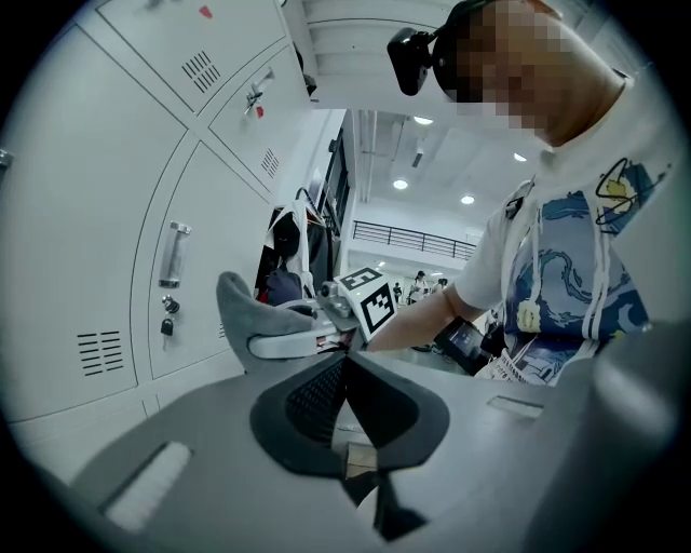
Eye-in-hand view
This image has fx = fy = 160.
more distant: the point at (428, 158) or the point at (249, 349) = the point at (428, 158)
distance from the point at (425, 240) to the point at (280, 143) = 6576 mm
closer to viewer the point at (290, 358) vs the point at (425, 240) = the point at (290, 358)
